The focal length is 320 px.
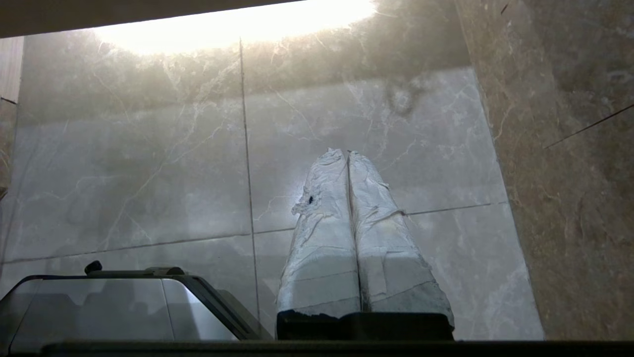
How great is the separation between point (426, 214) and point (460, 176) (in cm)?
12.1

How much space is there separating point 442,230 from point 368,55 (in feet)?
1.525

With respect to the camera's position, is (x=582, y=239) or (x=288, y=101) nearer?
(x=582, y=239)

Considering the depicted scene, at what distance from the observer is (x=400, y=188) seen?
734 mm

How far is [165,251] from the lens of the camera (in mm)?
721

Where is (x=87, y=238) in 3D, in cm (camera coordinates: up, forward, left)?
(-13.7, 72.8, 53.0)

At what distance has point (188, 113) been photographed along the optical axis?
0.786 meters

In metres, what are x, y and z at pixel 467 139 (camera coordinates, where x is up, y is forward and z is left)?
(0.095, 0.755, -0.354)

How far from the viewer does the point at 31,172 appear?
76.6 cm

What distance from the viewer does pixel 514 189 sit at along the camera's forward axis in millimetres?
693

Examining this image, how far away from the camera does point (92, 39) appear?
0.849m

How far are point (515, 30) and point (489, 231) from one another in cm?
41.6

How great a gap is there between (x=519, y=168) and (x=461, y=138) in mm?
144

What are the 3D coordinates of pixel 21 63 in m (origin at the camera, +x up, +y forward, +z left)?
(0.305, 0.835, 0.782)

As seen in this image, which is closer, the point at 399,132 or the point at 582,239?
the point at 582,239

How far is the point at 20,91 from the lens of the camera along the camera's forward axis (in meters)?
0.816

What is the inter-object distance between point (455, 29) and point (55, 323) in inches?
40.01

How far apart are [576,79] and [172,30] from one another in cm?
89.9

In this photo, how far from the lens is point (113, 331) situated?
463 millimetres

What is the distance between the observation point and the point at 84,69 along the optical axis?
0.828 metres

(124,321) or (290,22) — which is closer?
(124,321)
